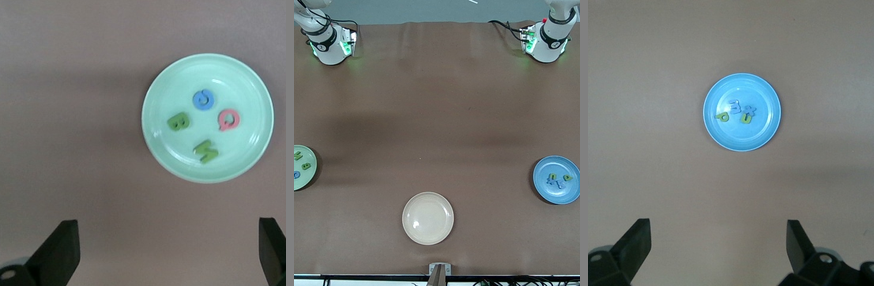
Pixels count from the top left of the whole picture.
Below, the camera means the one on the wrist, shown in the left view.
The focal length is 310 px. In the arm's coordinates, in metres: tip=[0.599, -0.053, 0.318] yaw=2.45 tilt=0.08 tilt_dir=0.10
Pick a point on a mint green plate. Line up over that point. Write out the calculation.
Mint green plate: pixel (251, 81)
Spot straight below the gripper: (192, 114)
Gap right in the image ≈ 0.090 m
Gap up in the image ≈ 0.053 m
Image right, in the arm's axes = (cos(yaw), sin(yaw)) = (cos(2.45), sin(2.45)) = (-0.770, 0.638)
Image up, in the arm's axes = (-sin(yaw), cos(yaw)) = (-0.638, -0.770)
Move = gap right × image right + gap up × image up = 0.090 × (-0.770, 0.638) + 0.053 × (-0.638, -0.770) = (-0.103, 0.017) m
Goal = tip + move = (0.599, -0.053) + (-0.103, 0.017) = (0.496, -0.036) m
Distance to move = √((-0.103)² + 0.017²) = 0.104 m
Already lined up (within 0.02 m)? 0.104 ≥ 0.02, so no
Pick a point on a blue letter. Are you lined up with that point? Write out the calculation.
Blue letter: pixel (204, 100)
Spot straight below the gripper: (192, 114)
Gap right in the image ≈ 0.020 m
Gap up in the image ≈ 0.023 m
Image right, in the arm's axes = (cos(yaw), sin(yaw)) = (cos(2.45), sin(2.45)) = (-0.770, 0.638)
Image up, in the arm's axes = (-sin(yaw), cos(yaw)) = (-0.638, -0.770)
Move = gap right × image right + gap up × image up = 0.020 × (-0.770, 0.638) + 0.023 × (-0.638, -0.770) = (-0.030, -0.005) m
Goal = tip + move = (0.599, -0.053) + (-0.030, -0.005) = (0.569, -0.058) m
Distance to move = √((-0.030)² + (-0.005)²) = 0.030 m
Lined up (within 0.02 m)? 0.030 ≥ 0.02, so no
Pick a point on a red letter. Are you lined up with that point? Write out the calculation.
Red letter: pixel (227, 118)
Spot straight below the gripper: (192, 114)
Gap right in the image ≈ 0.056 m
Gap up in the image ≈ -0.006 m
Image right, in the arm's axes = (cos(yaw), sin(yaw)) = (cos(2.45), sin(2.45)) = (-0.770, 0.638)
Image up, in the arm's axes = (-sin(yaw), cos(yaw)) = (-0.638, -0.770)
Move = gap right × image right + gap up × image up = 0.056 × (-0.770, 0.638) + (-0.006) × (-0.638, -0.770) = (-0.039, 0.040) m
Goal = tip + move = (0.599, -0.053) + (-0.039, 0.040) = (0.560, -0.013) m
Distance to move = √((-0.039)² + 0.040²) = 0.056 m
Lined up (within 0.02 m)? 0.056 ≥ 0.02, so no
